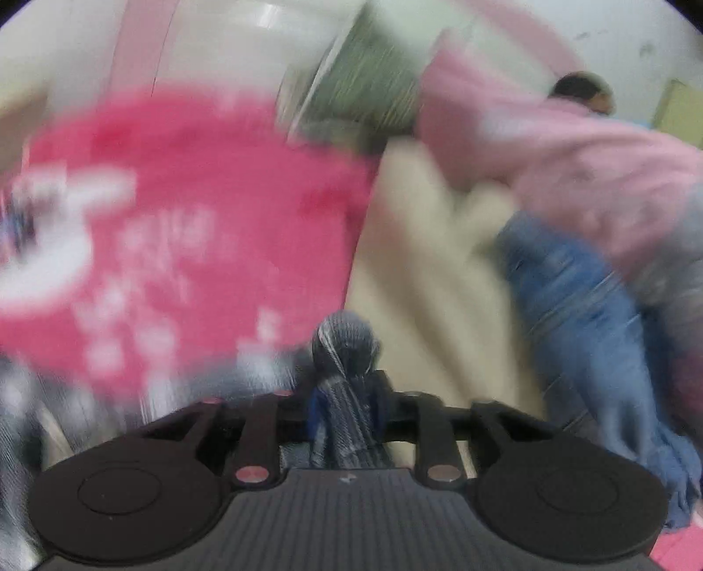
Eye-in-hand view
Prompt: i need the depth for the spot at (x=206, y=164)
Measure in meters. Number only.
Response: 0.286

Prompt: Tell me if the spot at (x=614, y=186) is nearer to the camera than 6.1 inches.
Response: No

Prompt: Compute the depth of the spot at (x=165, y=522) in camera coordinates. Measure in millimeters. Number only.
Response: 38

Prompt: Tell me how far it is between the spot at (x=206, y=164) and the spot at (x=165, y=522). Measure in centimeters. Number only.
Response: 32.2

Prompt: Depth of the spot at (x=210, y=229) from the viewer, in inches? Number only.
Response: 8.8

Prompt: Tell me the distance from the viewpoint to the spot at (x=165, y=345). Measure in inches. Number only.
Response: 5.7

